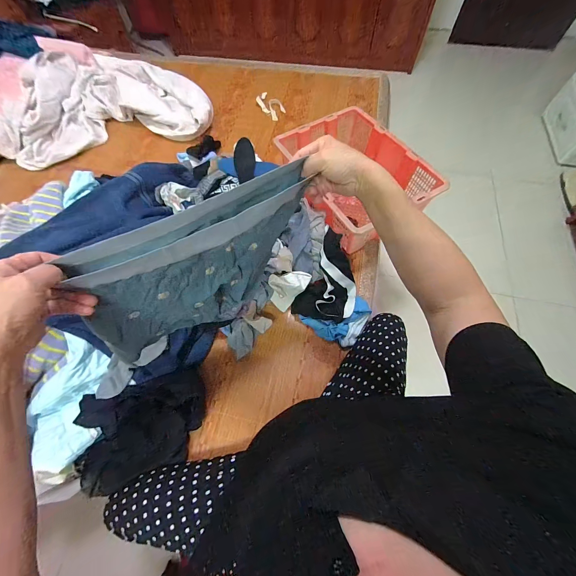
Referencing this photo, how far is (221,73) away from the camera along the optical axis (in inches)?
50.02

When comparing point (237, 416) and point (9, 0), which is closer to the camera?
point (237, 416)

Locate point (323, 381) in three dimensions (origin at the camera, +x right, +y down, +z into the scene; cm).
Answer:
(9.4, 24.7, 67.2)

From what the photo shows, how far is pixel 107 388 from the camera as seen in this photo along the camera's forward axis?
0.550m

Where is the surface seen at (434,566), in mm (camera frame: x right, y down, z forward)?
(93, 176, 161)

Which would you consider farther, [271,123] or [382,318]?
[271,123]

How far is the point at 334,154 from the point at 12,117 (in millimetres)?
1320

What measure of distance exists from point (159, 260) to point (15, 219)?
58.0 cm

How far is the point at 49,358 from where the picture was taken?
1.772 feet

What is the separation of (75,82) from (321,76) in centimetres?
104.4

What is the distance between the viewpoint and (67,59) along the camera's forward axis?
1.170 meters

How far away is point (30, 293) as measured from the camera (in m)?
0.250

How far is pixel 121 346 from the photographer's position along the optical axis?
1.395 ft

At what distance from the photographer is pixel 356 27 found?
164.1 centimetres

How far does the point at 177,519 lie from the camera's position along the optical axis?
1.566 ft

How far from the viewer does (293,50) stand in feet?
6.083

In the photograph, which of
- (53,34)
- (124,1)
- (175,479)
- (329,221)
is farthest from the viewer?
(124,1)

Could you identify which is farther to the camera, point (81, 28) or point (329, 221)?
point (81, 28)

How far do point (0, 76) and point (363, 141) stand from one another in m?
1.631

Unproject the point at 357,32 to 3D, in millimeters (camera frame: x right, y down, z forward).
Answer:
(459, -1688, 1689)

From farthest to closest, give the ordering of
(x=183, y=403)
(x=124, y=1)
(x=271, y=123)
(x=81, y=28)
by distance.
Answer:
(x=124, y=1), (x=81, y=28), (x=271, y=123), (x=183, y=403)

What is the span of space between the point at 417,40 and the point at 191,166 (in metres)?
1.812

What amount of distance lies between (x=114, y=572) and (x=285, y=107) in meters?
1.883
